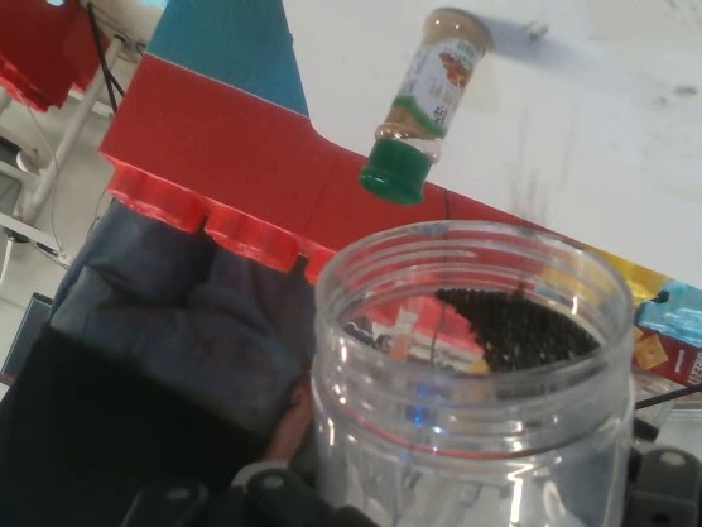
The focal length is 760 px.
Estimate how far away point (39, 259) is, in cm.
341.1
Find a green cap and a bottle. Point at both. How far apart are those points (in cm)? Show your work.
Green cap: at (394, 173), depth ≈ 39.7 cm
Bottle: at (456, 41), depth ≈ 40.3 cm
Offset across the image ≈ 7.7 cm
Depth offset = 40.3 - 39.7 = 0.6 cm
Straight-line distance = √(offset across the image² + depth offset²) = √(7.7² + 0.6²) = 7.7 cm
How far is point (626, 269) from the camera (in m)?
0.916
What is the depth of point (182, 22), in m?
1.010
